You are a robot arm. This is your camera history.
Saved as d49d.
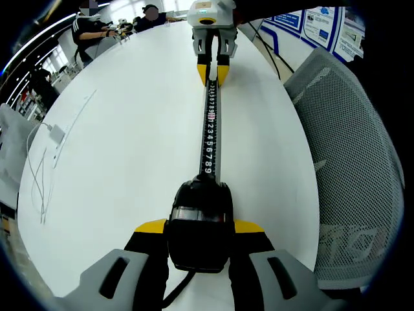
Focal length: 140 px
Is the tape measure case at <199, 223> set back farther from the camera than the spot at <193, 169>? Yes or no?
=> No
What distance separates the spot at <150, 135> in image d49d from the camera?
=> 21.3 cm
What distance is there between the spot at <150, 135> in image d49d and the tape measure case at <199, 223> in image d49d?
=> 17.8 cm
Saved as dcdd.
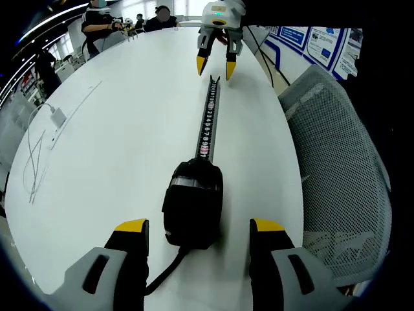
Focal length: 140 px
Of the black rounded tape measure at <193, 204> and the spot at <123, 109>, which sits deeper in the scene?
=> The spot at <123, 109>
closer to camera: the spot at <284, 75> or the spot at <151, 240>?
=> The spot at <151, 240>
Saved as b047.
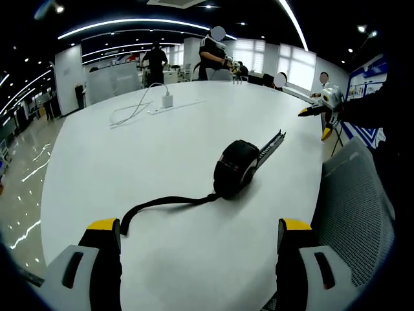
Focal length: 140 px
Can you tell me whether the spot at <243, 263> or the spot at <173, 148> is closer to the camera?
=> The spot at <243, 263>
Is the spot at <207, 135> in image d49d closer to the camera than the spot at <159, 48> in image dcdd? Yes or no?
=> Yes
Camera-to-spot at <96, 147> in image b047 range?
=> 30.8 cm
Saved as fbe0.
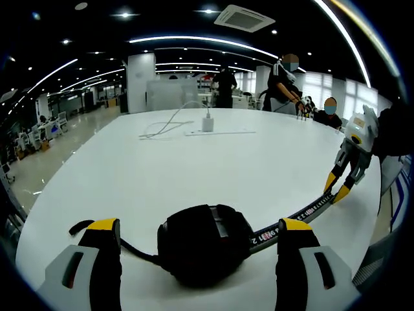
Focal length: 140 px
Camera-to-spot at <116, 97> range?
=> 418.5 cm
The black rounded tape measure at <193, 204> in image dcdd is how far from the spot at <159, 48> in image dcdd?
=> 72.8 cm
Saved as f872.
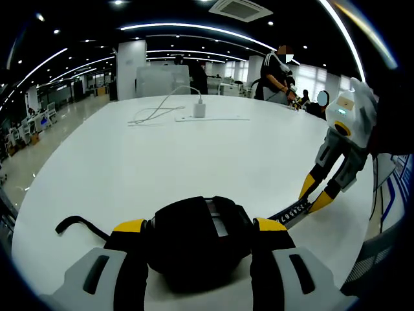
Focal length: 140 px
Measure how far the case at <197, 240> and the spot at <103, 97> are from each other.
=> 551.3 cm
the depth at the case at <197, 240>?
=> 6.9 cm
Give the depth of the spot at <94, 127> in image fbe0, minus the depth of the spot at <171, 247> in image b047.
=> 286.5 cm
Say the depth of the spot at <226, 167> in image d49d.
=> 18.4 cm
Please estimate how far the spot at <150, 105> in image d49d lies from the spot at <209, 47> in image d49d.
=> 17.3 cm
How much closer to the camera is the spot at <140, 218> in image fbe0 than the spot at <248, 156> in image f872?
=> 12.6 cm
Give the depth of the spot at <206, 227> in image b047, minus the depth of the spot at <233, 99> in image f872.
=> -79.4 cm
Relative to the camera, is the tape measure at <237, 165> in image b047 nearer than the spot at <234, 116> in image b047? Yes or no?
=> Yes
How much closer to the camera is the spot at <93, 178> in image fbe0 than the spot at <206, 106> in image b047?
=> 33.8 cm
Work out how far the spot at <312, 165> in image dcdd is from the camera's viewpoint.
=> 20.5 cm
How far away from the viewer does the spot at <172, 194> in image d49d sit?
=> 16.9 cm
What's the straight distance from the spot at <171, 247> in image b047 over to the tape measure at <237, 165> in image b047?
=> 14.2 cm
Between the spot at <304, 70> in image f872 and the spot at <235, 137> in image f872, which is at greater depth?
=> The spot at <304, 70> in image f872
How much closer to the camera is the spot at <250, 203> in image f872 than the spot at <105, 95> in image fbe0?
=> 394.0 cm
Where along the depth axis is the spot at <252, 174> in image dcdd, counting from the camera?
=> 19.5 cm
